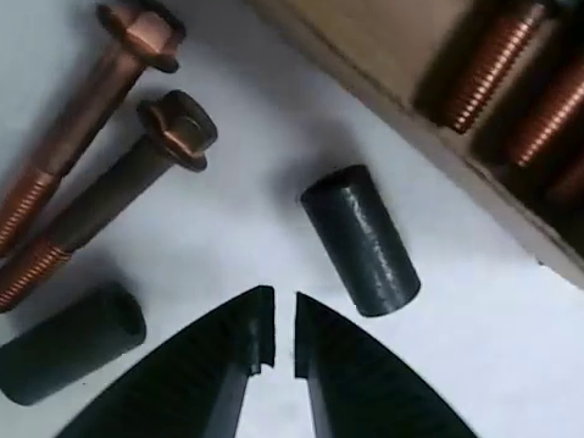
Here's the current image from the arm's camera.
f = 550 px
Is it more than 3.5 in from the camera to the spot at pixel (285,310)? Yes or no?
yes

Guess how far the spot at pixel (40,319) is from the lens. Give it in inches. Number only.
6.0

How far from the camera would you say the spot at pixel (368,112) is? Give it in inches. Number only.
5.5

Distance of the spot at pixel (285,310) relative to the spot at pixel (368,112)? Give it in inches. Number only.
2.3

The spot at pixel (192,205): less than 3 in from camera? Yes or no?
no

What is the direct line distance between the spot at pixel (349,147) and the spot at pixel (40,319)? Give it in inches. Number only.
3.8

